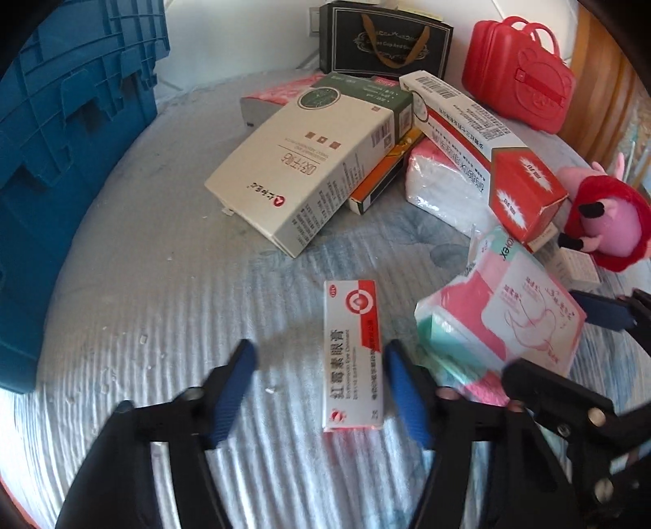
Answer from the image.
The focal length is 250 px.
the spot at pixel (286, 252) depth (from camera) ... 14.3 cm.
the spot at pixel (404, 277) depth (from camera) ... 14.7 cm.
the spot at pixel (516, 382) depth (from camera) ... 7.1 cm.
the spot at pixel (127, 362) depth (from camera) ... 11.5 cm.
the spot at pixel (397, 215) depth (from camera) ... 17.4 cm.
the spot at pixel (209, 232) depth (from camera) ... 16.6 cm.
